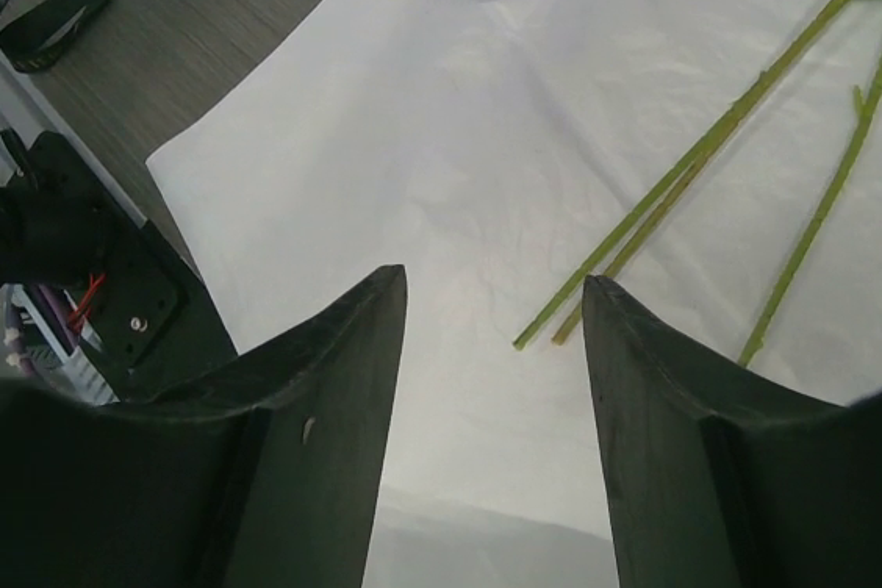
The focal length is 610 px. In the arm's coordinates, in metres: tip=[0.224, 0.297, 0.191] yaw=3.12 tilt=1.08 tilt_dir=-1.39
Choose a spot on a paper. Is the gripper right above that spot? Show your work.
Paper: pixel (537, 41)
Where the gripper would land: (618, 304)
Offset right in the picture: about -0.039 m
Offset up in the picture: about 0.145 m
Picture right, in the arm's axes = (cos(yaw), sin(yaw)) = (cos(3.12), sin(3.12)) = (-1.000, 0.022)
Picture up, in the arm's axes = (-sin(yaw), cos(yaw)) = (-0.022, -1.000)
Move = offset right * picture right + offset up * picture up = -0.039 * (-1.000, 0.022) + 0.145 * (-0.022, -1.000) = (0.036, -0.146) m
Target = tip + move = (0.224, 0.297) + (0.036, -0.146) = (0.260, 0.151) m
Distance to move = sqrt(0.036^2 + (-0.146)^2) = 0.150 m
Lined up (within 0.02 m)? 0.150 >= 0.02, so no
